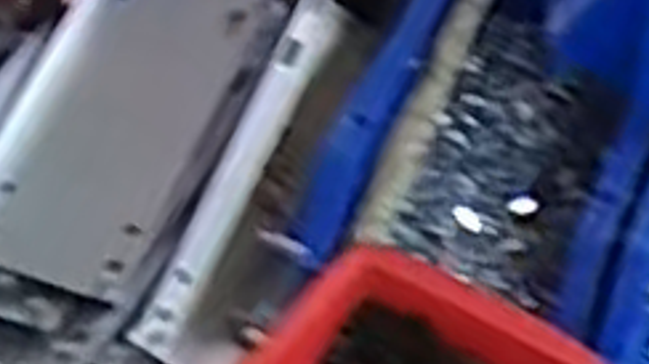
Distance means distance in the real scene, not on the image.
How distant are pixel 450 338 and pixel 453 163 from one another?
0.292ft

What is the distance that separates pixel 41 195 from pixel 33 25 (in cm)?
7.4

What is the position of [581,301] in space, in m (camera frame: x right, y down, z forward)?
(0.082, 0.038, 0.523)

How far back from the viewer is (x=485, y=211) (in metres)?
0.584

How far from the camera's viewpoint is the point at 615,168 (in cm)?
53.9

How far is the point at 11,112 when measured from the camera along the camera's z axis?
0.573 meters

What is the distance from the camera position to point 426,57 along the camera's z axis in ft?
1.941

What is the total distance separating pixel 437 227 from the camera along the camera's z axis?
0.579 meters

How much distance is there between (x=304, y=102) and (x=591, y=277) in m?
0.154

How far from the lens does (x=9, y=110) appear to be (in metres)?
0.572

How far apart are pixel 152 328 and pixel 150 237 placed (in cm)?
3.6

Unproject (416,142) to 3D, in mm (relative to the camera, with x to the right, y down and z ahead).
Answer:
(32, -14, 573)

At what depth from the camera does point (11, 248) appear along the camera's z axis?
1.819 ft

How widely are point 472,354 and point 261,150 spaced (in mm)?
113

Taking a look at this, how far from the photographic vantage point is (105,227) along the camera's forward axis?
0.562 m

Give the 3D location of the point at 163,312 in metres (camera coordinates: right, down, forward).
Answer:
(-0.054, 0.043, 0.549)

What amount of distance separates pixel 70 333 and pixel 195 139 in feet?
0.303

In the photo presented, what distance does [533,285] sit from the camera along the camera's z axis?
56.3cm
